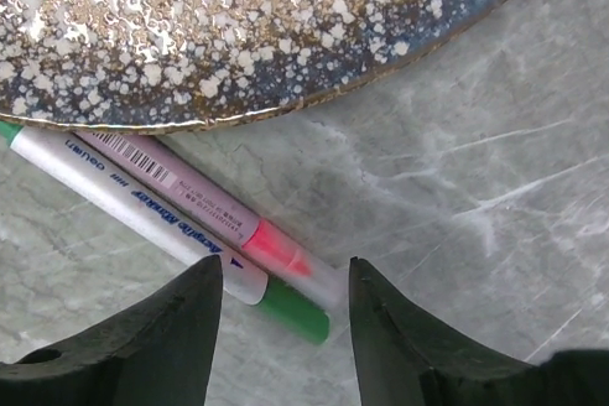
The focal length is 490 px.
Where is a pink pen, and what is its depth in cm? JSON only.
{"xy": [140, 155], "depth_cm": 13.6}
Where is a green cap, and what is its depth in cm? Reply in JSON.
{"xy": [284, 303], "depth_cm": 16.7}
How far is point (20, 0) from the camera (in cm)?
11.5
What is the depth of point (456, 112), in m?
0.151
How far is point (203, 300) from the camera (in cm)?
12.3
